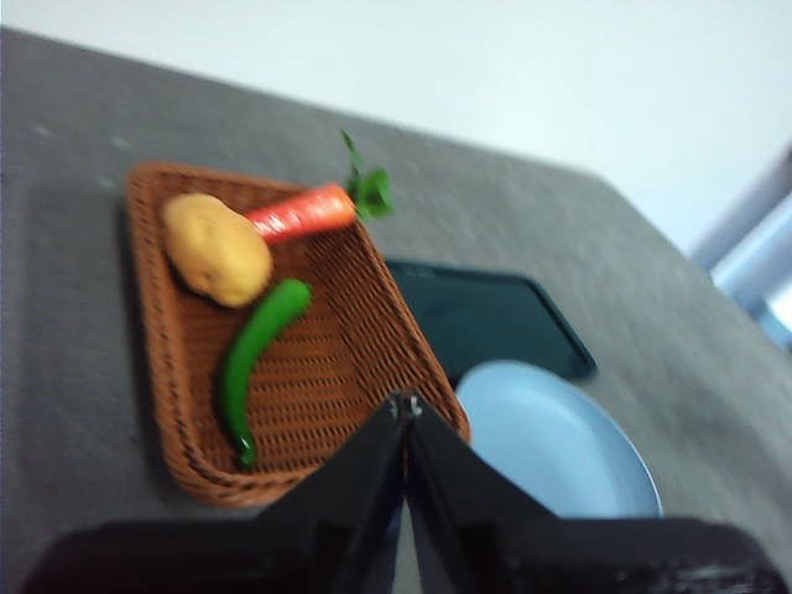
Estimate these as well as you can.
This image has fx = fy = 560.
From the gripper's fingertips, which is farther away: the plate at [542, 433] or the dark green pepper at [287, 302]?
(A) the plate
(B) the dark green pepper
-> (A) the plate
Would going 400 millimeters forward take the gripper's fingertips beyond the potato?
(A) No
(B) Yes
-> (B) Yes
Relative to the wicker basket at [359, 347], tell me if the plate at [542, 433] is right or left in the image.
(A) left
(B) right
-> (B) right
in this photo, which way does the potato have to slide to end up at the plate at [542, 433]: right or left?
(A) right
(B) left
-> (A) right
